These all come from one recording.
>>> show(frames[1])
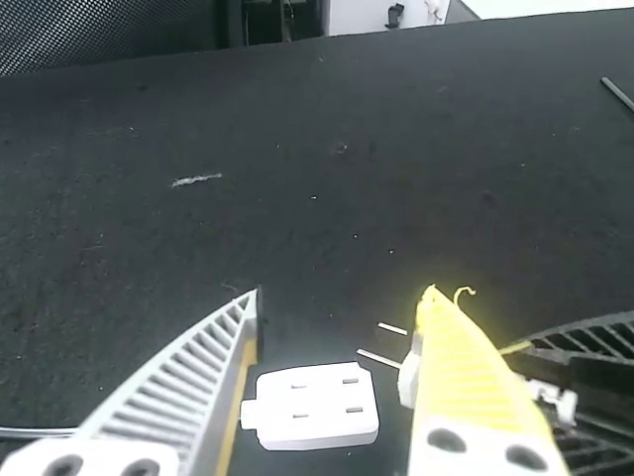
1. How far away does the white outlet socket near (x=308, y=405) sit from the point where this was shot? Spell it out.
eighteen centimetres
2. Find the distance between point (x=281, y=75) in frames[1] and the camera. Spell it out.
forty-one centimetres
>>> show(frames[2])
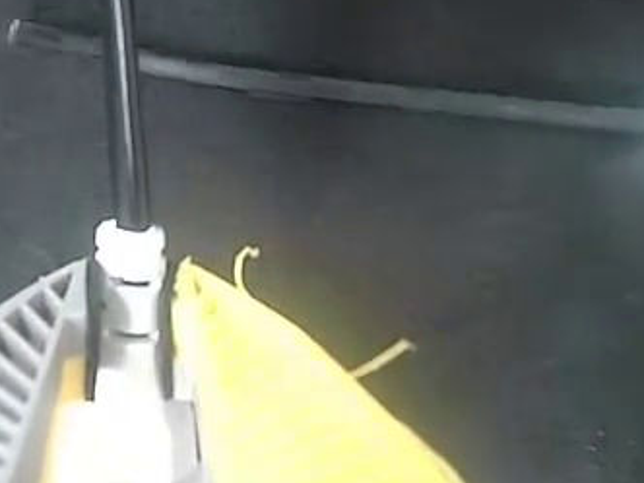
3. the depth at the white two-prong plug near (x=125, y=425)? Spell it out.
thirteen centimetres
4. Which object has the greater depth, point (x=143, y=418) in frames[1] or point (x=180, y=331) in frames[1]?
point (x=180, y=331) in frames[1]
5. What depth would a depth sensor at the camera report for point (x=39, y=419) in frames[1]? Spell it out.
twenty centimetres
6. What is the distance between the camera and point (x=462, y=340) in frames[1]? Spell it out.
ten centimetres
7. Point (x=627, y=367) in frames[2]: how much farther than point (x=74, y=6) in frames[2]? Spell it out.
four centimetres
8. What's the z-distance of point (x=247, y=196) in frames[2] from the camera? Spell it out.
nineteen centimetres
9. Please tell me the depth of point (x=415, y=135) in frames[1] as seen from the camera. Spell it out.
thirty-five centimetres
